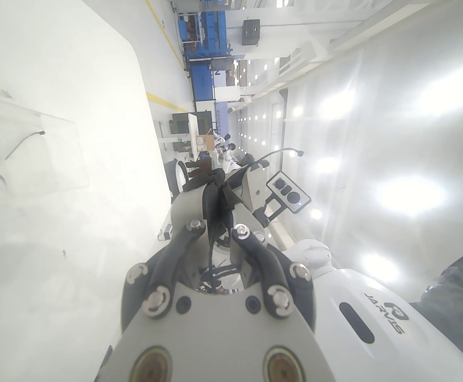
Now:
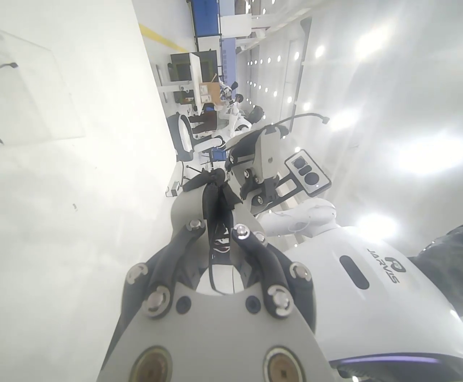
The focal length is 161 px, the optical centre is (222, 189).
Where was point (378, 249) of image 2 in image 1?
[376, 293]
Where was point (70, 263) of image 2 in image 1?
[48, 319]
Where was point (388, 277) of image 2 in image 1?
[391, 327]
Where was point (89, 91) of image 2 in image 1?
[99, 148]
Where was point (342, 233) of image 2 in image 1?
[338, 277]
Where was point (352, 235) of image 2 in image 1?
[348, 278]
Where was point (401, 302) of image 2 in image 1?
[411, 358]
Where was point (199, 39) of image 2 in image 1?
[196, 102]
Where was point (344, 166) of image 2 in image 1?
[335, 206]
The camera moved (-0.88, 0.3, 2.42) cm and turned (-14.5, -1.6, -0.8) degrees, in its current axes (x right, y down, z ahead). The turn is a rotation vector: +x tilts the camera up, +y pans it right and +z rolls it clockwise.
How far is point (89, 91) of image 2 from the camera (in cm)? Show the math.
Match in image 1: (99, 148)
Lens distortion: small
With the camera's turn undone = (99, 148) rotated by (14.5, 1.6, 0.8) degrees = (94, 100)
Disparity in y = 100 - 91 = 9 px, too small to triangulate
Depth by eye ≈ 28.4 cm
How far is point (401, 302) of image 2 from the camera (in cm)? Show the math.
Match in image 1: (411, 358)
Lens distortion: small
With the camera's turn undone = (411, 358) rotated by (14.5, 1.6, 0.8) degrees = (382, 294)
Disparity in x = 382 - 401 = -19 px
Pixels from centre = 382 - 222 = 160 px
Depth = (focal length · move right - pixels from centre · move ahead) / disparity = (161 · (-0.88) - 160 · 2.42) / (-19) = (-141.68 - 387.2) / (-19) = -528.88 / (-19) = 27.8 cm
